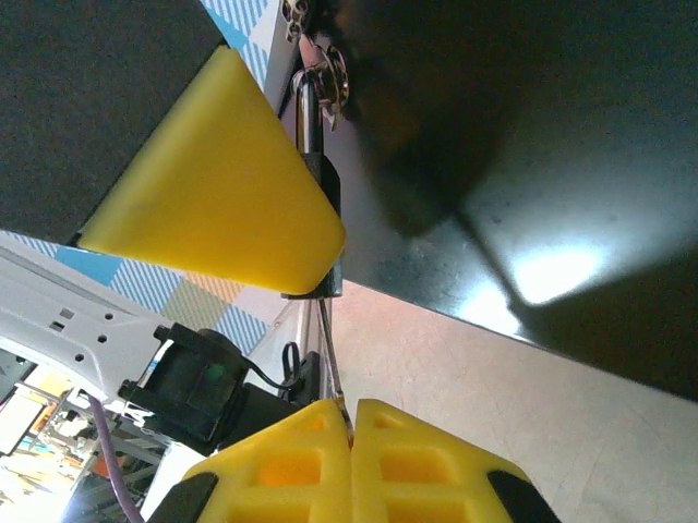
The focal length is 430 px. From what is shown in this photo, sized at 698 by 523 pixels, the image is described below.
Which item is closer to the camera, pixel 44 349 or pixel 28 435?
pixel 44 349

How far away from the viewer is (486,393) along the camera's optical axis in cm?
22.9

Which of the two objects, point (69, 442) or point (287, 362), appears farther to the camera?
point (69, 442)

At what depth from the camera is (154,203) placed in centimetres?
5.8

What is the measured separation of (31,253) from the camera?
337 mm

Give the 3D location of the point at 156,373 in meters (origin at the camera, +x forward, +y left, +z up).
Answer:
(0.319, 0.140, -0.082)

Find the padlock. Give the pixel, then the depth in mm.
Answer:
(332, 185), 91 mm

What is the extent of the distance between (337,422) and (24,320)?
30.8 centimetres

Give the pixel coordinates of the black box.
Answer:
[491, 131]

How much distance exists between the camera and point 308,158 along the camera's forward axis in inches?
3.59

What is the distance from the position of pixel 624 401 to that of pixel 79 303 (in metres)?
0.341

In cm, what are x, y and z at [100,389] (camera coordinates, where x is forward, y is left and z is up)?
(29.8, 17.1, -8.9)

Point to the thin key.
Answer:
[331, 354]

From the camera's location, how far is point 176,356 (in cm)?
32.9

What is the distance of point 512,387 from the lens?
0.217 m

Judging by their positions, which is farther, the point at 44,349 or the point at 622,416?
the point at 44,349

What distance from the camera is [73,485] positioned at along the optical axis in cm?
288.4

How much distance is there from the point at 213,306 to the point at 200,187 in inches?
26.09

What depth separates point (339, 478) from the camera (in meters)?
0.061

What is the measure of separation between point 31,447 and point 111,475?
11.168ft
